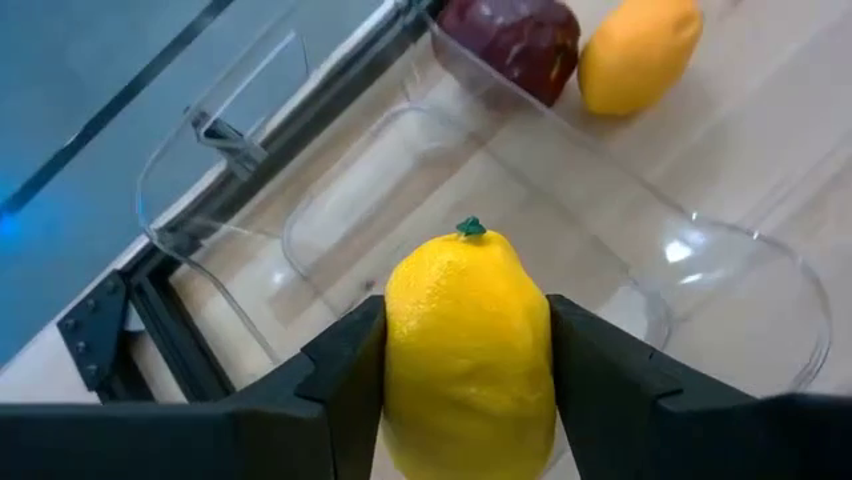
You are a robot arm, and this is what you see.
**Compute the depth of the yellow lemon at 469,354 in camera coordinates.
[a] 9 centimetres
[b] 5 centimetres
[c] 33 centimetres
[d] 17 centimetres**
a

